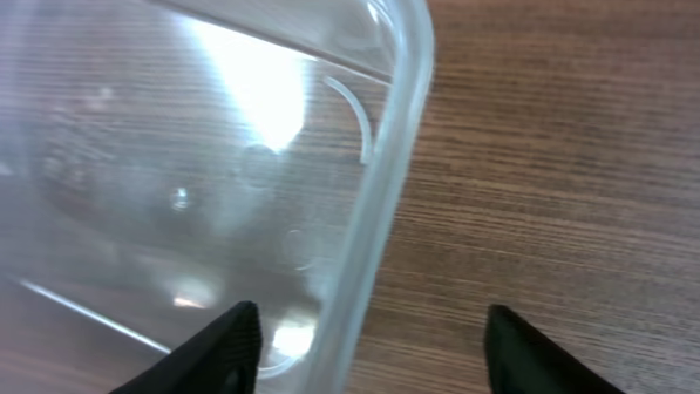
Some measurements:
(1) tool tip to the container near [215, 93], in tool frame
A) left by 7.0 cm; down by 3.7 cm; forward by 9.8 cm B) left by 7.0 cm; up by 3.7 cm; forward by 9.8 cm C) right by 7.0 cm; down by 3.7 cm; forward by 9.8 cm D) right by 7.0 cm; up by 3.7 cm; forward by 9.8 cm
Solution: B)
